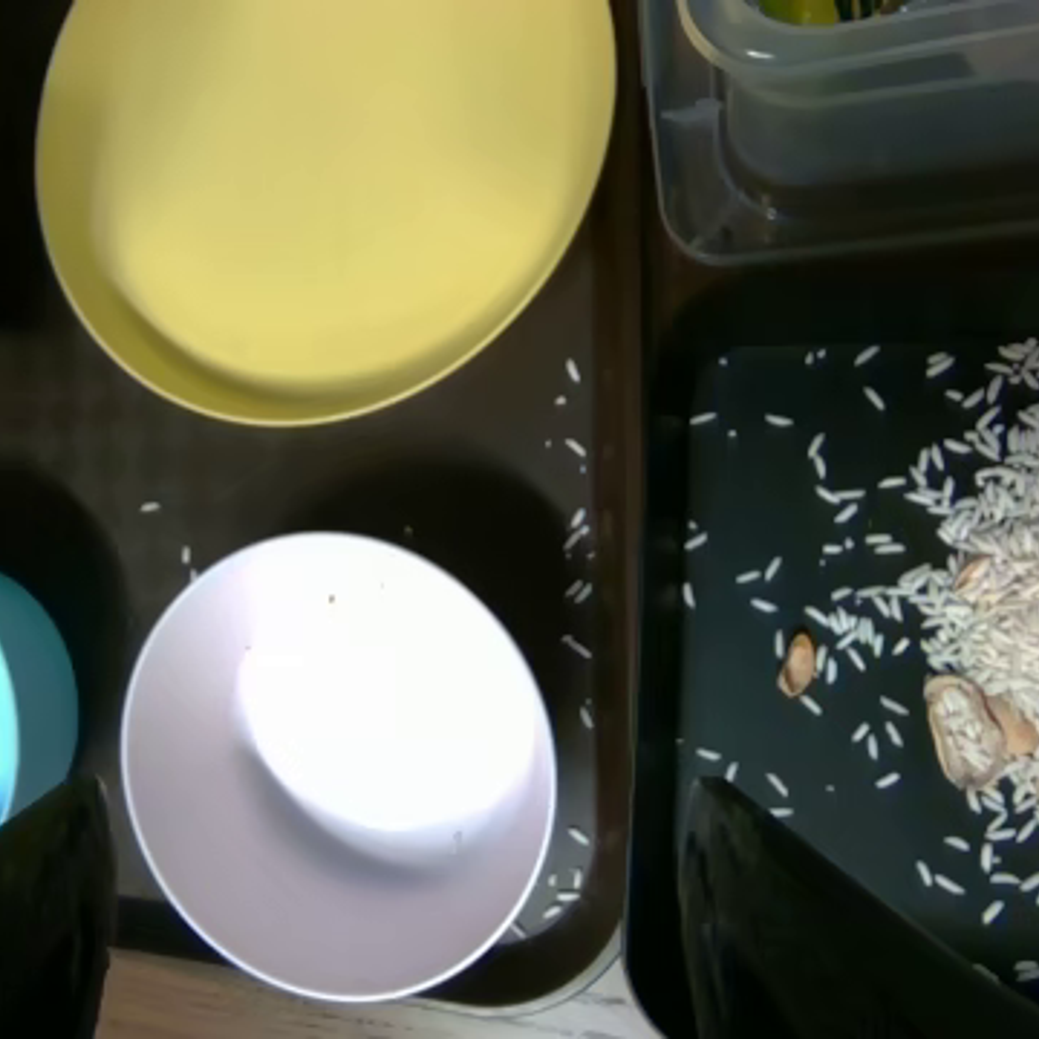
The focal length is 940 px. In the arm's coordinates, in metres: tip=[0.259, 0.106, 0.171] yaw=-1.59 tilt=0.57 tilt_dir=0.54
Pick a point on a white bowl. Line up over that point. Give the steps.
White bowl: at (333, 737)
Where the gripper would land: (595, 670)
Offset right in the image ≈ -0.078 m
Offset up in the image ≈ -0.023 m
Image right, in the arm's axes = (cos(yaw), sin(yaw)) = (cos(-1.59), sin(-1.59)) = (-0.019, -1.000)
Image up, in the arm's axes = (-sin(yaw), cos(yaw)) = (1.000, -0.019)
Move = offset right * image right + offset up * image up = -0.078 * (-0.019, -1.000) + (-0.023) * (1.000, -0.019) = (-0.022, 0.078) m
Goal = tip + move = (0.259, 0.106) + (-0.022, 0.078) = (0.237, 0.184) m
Length of the move = sqrt((-0.022)^2 + 0.078^2) = 0.081 m
Already lined up (within 0.02 m)? 0.081 >= 0.02, so no
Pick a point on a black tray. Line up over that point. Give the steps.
Black tray: at (448, 474)
Where the gripper would land: (595, 670)
Offset right in the image ≈ -0.042 m
Offset up in the image ≈ 0.056 m
Image right, in the arm's axes = (cos(yaw), sin(yaw)) = (cos(-1.59), sin(-1.59)) = (-0.019, -1.000)
Image up, in the arm's axes = (-sin(yaw), cos(yaw)) = (1.000, -0.019)
Move = offset right * image right + offset up * image up = -0.042 * (-0.019, -1.000) + 0.056 * (1.000, -0.019) = (0.057, 0.041) m
Goal = tip + move = (0.259, 0.106) + (0.057, 0.041) = (0.316, 0.147) m
Length of the move = sqrt(0.057^2 + 0.041^2) = 0.070 m
Already lined up (within 0.02 m)? 0.070 >= 0.02, so no
